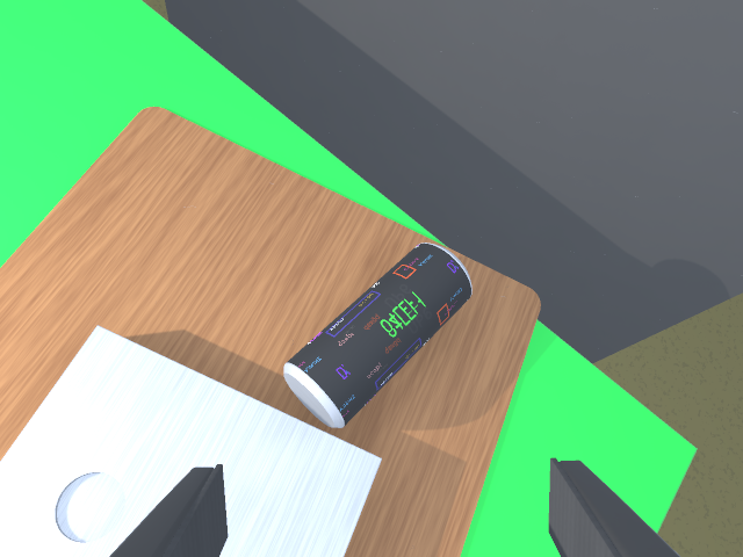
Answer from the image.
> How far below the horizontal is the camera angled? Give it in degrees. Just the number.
64
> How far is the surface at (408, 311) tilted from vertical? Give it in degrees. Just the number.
79
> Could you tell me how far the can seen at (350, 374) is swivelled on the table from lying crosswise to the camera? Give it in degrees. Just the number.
46
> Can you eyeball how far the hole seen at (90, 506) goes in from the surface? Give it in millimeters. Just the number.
3
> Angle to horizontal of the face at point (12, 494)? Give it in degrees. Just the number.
0
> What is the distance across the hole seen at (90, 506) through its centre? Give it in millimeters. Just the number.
34
